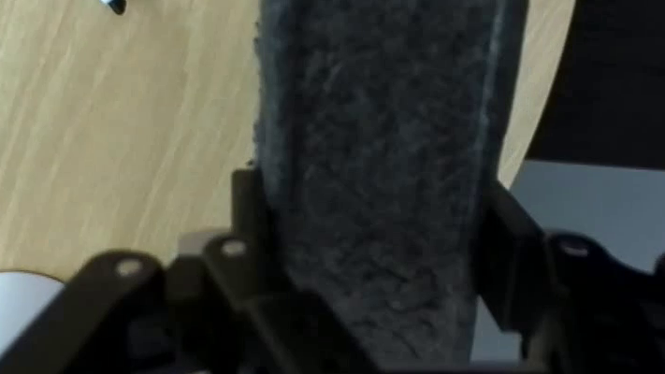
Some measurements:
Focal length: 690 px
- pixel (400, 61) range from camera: 13.4 centimetres
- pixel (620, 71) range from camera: 123.3 centimetres
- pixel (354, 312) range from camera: 15.6 centimetres
